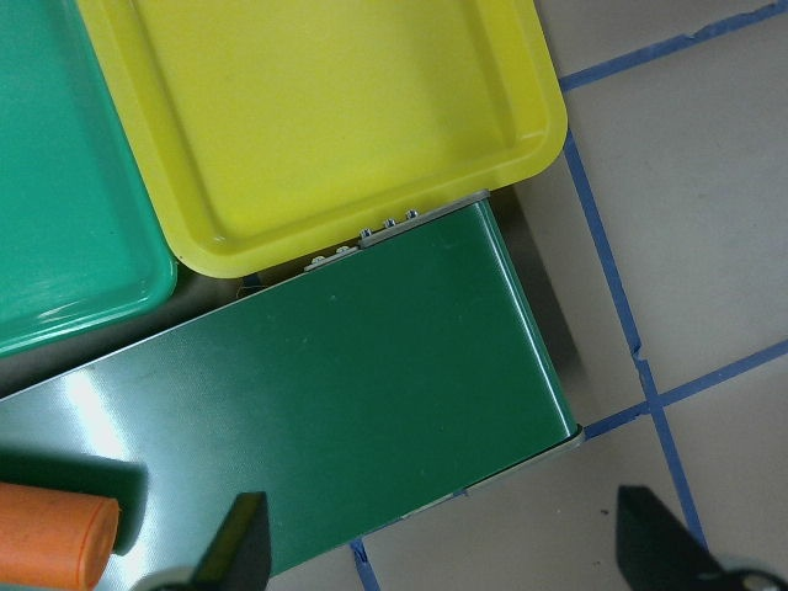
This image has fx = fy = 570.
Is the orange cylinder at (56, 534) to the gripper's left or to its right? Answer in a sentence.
Relative to my fingers, the orange cylinder at (56, 534) is on my left.
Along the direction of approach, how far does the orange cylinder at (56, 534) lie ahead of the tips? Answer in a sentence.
In the gripper's forward direction, the gap from the tips to the orange cylinder at (56, 534) measures 4.8 inches.
